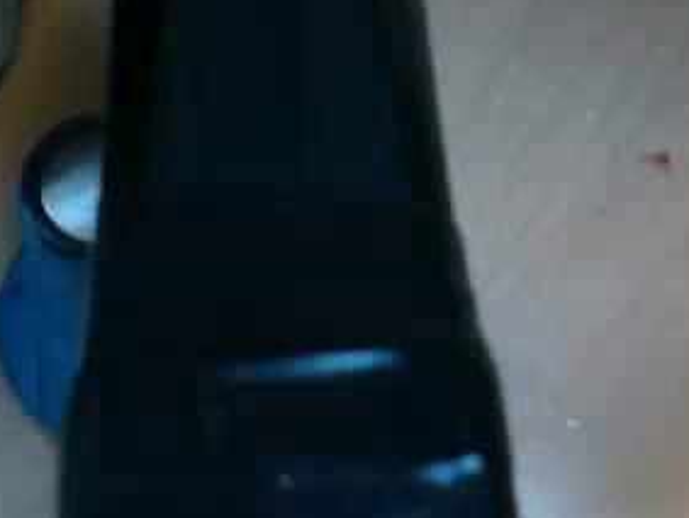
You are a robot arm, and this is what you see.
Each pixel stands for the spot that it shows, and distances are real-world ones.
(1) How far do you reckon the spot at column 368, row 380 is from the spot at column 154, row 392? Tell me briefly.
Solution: Looks like 13 mm.
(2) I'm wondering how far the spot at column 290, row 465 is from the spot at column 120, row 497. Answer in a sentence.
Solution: That's roughly 10 mm.
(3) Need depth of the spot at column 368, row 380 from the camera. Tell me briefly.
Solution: Close to 86 mm.
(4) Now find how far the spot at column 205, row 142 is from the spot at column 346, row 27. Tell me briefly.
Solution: Straight line: 13 mm.
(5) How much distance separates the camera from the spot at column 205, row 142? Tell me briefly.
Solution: Looks like 96 mm.
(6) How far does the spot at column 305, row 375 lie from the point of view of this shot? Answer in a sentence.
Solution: It's 86 mm away.
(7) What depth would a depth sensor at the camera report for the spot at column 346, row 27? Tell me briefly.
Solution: About 100 mm from the camera.
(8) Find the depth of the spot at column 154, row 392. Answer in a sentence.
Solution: I'd estimate 86 mm.
